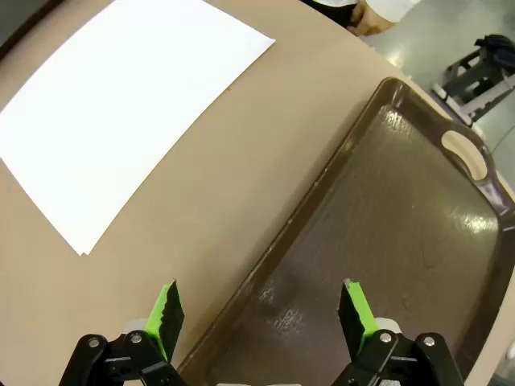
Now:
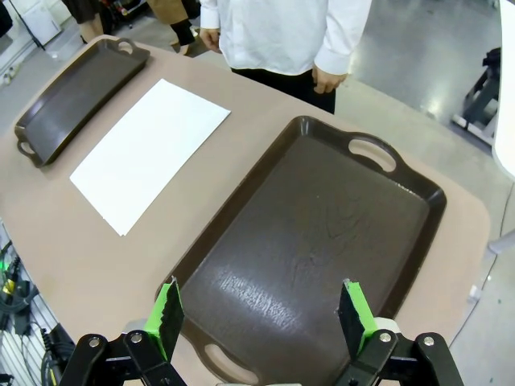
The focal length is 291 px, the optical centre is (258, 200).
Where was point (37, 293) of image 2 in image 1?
out of view
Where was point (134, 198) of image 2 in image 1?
[101, 182]
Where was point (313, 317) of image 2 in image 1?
hidden
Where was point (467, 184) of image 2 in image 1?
hidden
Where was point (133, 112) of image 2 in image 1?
[98, 22]
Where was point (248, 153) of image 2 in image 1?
[310, 119]
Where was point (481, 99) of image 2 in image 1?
[467, 77]
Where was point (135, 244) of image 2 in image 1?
[111, 274]
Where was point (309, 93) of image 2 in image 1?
hidden
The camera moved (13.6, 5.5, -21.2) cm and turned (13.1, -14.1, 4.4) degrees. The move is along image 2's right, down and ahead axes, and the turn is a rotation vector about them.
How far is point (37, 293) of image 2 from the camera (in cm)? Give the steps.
In image 1: out of view, so can't triangulate
Depth by eye ~ 55.8 cm
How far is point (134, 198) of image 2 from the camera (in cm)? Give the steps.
In image 1: (101, 182)
Lens distortion: too large to triangulate
Depth by eye ~ 48.0 cm
